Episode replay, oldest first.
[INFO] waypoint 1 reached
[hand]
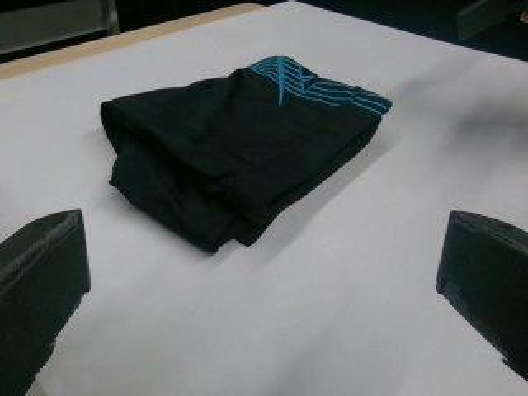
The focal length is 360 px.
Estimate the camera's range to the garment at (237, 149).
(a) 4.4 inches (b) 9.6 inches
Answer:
b
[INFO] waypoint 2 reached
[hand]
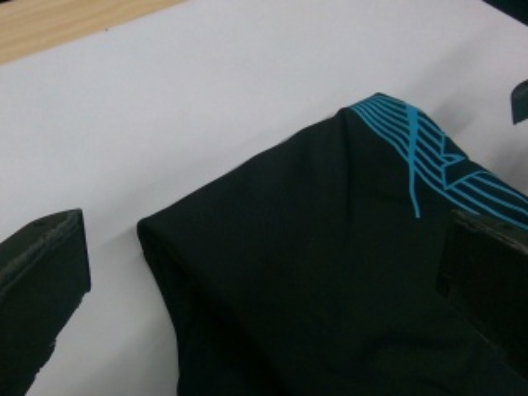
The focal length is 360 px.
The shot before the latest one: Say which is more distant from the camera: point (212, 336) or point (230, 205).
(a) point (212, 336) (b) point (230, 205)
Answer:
b
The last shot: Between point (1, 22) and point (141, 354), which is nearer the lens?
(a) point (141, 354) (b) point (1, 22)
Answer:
a
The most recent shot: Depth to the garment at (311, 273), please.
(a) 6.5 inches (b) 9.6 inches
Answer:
a
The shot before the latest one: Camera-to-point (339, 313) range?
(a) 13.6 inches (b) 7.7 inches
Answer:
b
